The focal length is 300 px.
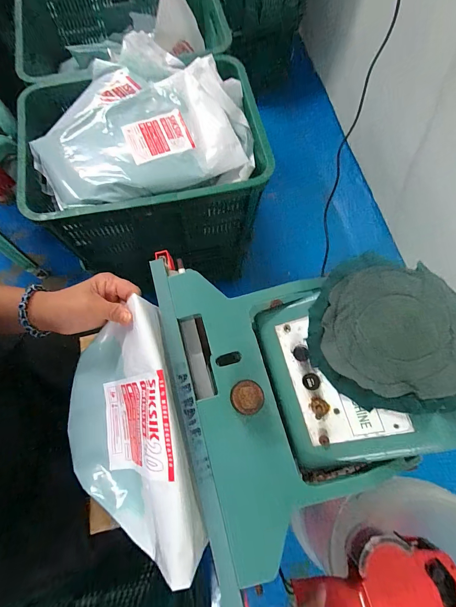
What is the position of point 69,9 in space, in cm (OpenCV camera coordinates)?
(-43.0, -80.0, 71.8)

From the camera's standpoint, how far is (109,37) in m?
0.783

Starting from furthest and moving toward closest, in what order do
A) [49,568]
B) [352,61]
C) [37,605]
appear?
[352,61]
[37,605]
[49,568]

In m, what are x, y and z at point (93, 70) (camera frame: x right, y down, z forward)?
(-0.304, -0.527, 0.609)

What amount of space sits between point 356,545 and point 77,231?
0.715 meters

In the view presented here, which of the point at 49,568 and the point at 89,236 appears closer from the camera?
the point at 49,568

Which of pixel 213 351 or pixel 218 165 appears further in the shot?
pixel 218 165

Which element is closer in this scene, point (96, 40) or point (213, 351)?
point (213, 351)

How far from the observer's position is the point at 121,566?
0.617m

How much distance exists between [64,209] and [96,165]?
0.353 feet

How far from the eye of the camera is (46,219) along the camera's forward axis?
0.523 metres

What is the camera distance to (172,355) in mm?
332

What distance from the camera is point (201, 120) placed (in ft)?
1.924

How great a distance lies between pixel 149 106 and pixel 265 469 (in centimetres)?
65.6

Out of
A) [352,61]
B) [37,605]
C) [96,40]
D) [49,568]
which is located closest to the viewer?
[49,568]

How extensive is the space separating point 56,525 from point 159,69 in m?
0.840

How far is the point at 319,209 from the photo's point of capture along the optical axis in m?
1.232

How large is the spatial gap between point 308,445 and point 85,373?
27.2 centimetres

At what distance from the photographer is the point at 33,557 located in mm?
398

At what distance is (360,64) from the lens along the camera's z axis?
4.040ft

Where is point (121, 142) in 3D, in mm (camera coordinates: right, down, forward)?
(-217, -326, 559)

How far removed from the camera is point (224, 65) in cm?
64.4

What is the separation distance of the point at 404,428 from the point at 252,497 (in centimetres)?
16.2
